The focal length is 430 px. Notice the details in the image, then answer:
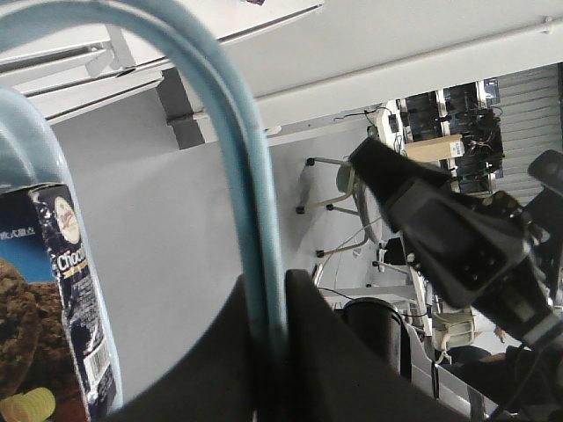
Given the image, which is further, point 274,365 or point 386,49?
point 386,49

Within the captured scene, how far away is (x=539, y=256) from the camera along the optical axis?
0.281m

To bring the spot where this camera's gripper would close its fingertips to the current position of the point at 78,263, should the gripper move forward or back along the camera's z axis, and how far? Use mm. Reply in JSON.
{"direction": "forward", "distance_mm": 94}

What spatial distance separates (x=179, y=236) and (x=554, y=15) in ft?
4.597

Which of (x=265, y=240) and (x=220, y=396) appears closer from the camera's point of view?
(x=220, y=396)

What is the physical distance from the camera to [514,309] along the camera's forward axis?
0.264 m

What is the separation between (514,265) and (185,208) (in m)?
1.552

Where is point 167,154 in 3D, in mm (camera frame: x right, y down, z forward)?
(-399, -139, 1663)

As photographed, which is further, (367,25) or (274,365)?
(367,25)

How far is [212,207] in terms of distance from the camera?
1.904 meters

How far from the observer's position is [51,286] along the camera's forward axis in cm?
19.9

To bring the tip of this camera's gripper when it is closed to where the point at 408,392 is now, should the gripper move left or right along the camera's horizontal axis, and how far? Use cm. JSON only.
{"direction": "right", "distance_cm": 2.0}

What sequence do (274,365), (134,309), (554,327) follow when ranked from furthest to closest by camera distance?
(134,309)
(554,327)
(274,365)

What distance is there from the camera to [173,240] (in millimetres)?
1642

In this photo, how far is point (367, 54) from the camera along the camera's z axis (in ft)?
4.504

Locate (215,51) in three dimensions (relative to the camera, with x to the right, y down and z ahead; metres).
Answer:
(-0.011, -0.029, 0.089)

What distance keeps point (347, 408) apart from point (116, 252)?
1.427m

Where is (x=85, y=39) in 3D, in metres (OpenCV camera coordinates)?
(-0.161, -0.131, 0.378)

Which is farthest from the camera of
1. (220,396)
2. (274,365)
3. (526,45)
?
(526,45)

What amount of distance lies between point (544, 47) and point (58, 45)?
133.4cm

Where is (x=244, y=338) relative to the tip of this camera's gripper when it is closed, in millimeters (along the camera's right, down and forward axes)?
(-5, -2, -39)

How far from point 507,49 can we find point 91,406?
1.406 m

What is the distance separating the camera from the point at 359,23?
131.4cm

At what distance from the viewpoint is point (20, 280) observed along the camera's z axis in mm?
197

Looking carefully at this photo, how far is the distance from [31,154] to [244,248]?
0.177 metres

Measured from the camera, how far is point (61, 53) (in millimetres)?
359

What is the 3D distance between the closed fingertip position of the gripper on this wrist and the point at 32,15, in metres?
0.105
